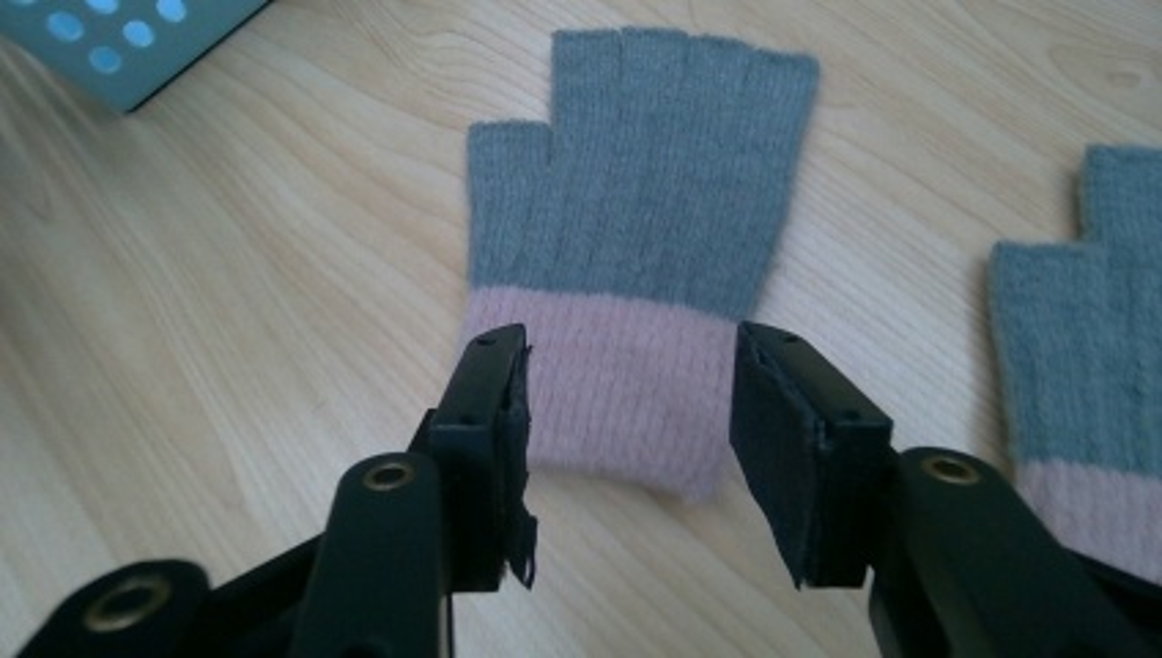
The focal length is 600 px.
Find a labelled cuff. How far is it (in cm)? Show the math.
Location: (631, 363)
Edge pixels: (580, 469), (612, 297)
Size in pixels = sqrt((612 - 580)^2 + (469 - 297)^2) = 175 px
Actual size: about 5.0 cm
Distance = focal length * actual size / size in pixels = 600 * 5.0 / 175 = 17.1 cm
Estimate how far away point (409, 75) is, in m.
0.225
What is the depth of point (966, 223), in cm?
18.4
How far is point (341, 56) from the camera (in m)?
0.232
